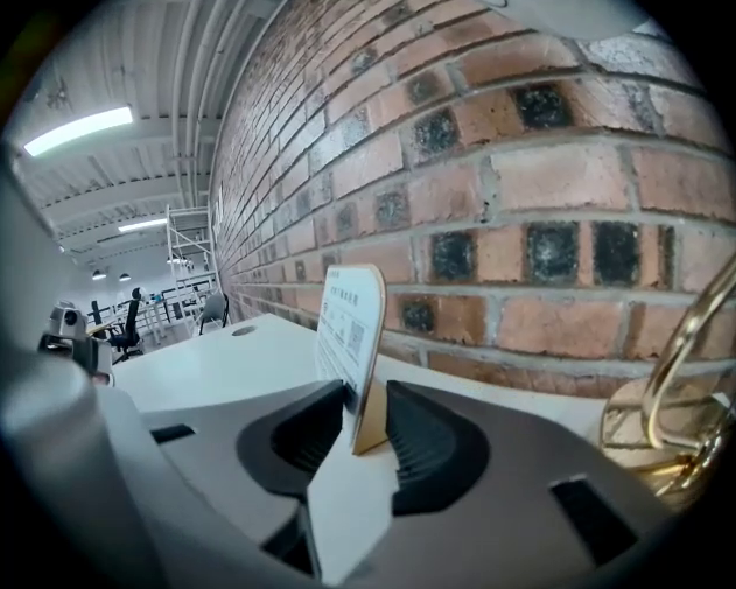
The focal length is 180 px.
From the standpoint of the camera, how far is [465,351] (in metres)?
0.163

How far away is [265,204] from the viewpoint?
1.356 ft

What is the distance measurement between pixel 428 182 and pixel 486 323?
0.144m

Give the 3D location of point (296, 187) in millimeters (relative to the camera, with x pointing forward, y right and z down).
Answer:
(291, -136, -205)

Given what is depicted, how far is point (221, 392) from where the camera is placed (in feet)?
0.527

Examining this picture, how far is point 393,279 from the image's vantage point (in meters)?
0.202

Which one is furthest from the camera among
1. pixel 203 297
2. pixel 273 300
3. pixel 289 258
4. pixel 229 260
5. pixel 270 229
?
pixel 203 297

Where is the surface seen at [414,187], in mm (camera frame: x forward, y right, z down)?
(156, 47, -107)

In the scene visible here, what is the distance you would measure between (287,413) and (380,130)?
26.2 centimetres

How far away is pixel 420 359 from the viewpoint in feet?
0.667

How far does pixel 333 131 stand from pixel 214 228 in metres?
2.563

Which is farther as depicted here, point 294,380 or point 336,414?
point 294,380

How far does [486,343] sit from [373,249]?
0.528 ft

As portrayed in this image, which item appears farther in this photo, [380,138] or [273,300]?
[273,300]

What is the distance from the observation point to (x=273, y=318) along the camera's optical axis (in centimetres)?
41.0

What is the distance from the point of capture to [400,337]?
216 millimetres

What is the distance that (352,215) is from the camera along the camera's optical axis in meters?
0.218

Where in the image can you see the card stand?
(351, 346)
